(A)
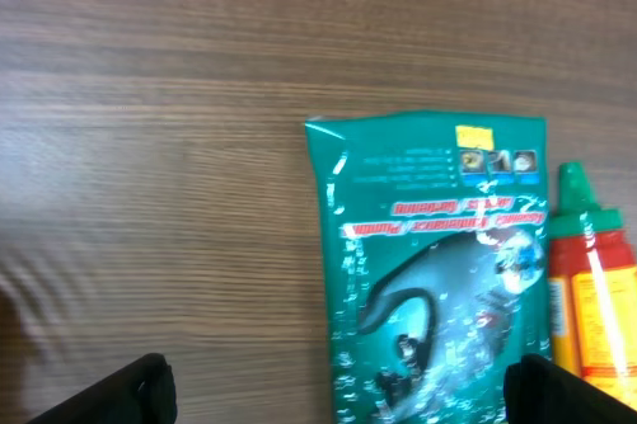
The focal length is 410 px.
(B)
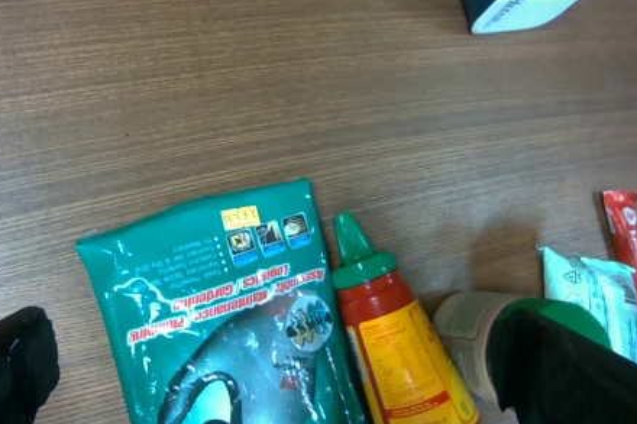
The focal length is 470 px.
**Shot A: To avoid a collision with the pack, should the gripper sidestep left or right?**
left

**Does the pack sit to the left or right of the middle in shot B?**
left

